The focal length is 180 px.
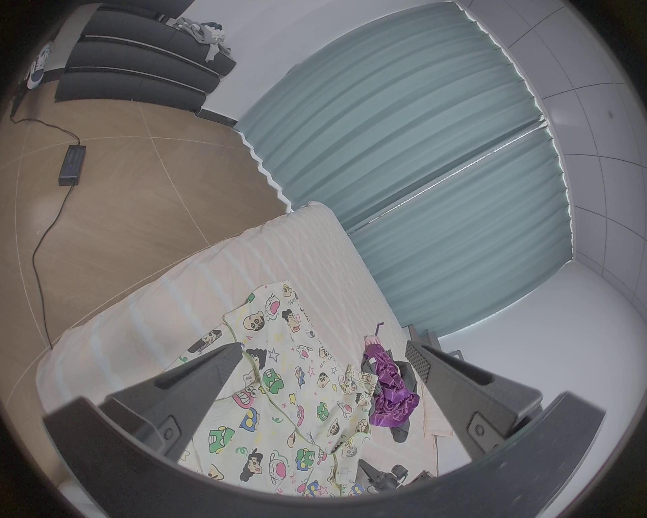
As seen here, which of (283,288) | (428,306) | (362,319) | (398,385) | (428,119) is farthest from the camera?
(428,306)

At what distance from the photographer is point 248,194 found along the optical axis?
4.019ft

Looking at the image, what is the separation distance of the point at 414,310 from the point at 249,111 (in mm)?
2732

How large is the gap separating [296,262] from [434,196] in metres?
1.38

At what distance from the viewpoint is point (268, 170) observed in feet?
5.25

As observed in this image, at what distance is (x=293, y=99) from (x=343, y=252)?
58.76 inches

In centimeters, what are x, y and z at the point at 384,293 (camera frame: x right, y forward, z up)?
(65.1, 177.7, -36.3)

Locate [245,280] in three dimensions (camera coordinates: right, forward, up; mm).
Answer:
(-174, 367, -48)

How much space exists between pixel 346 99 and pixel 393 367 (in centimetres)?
189.4

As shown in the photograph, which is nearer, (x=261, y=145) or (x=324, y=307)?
(x=324, y=307)

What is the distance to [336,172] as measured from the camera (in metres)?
1.46

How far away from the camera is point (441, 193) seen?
126.7 centimetres

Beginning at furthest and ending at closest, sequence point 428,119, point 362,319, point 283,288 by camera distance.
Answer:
1. point 428,119
2. point 362,319
3. point 283,288

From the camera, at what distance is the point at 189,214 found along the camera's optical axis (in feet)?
2.38

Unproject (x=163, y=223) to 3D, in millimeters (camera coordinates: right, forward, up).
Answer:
(-699, 589, 154)

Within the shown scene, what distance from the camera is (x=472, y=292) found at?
151.4 centimetres

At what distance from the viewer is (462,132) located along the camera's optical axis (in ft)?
3.33

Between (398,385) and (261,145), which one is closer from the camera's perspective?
(398,385)

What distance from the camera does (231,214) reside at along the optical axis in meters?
0.99

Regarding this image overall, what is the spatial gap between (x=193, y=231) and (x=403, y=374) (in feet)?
3.84

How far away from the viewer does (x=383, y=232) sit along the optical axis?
1.54 m

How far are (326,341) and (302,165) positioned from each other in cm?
151.9

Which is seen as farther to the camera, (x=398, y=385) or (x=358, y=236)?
(x=358, y=236)
